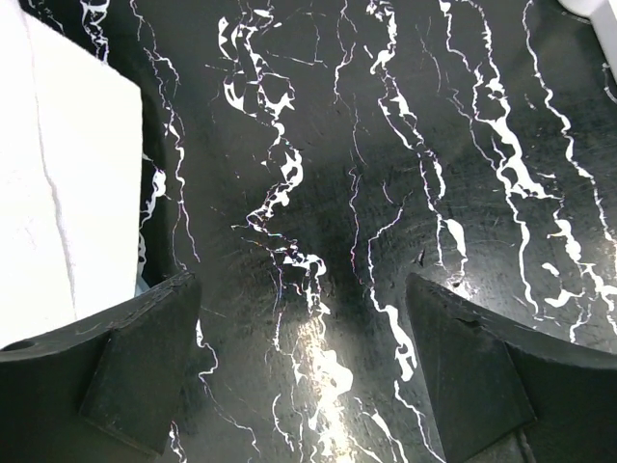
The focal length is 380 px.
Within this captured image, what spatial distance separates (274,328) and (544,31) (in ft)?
0.932

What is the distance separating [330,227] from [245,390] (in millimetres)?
133

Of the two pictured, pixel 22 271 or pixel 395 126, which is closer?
pixel 22 271

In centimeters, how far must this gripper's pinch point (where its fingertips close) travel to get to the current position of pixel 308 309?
12.5

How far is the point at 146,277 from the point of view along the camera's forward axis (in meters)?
0.289

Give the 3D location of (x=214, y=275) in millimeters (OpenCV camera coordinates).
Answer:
(-71, 30, 281)

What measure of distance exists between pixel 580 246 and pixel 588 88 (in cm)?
10.9

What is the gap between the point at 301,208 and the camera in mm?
276

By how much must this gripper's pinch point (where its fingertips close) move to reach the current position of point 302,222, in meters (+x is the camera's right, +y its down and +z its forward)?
(-0.004, -0.029, 0.126)

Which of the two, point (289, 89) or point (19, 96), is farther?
point (289, 89)

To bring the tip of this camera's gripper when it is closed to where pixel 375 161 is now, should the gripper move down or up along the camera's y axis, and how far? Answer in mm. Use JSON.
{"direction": "up", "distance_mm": 72}

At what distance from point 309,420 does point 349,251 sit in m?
0.122

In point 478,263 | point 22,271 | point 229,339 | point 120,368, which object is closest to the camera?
point 120,368

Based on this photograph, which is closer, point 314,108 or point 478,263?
point 478,263

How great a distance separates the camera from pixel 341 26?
282 millimetres

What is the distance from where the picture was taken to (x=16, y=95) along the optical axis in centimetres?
22.6

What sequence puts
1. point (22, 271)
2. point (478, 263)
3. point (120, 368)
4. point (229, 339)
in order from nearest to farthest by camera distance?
point (120, 368), point (22, 271), point (478, 263), point (229, 339)

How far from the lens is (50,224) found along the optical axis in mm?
232

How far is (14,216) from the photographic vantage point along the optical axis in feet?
0.705

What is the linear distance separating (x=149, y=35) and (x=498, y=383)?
0.343 m

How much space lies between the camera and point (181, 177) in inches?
11.44

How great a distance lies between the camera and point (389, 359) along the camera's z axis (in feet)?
0.850

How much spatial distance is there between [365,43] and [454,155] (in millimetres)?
106

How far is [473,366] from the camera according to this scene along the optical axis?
3.63 inches

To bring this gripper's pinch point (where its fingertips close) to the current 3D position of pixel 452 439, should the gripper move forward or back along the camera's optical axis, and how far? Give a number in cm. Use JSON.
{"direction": "back", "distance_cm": 4.4}

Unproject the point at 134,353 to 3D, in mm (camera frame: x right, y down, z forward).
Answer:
(-44, 29, 93)

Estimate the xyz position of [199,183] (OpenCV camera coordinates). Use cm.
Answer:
(-8.5, -3.9, 28.8)
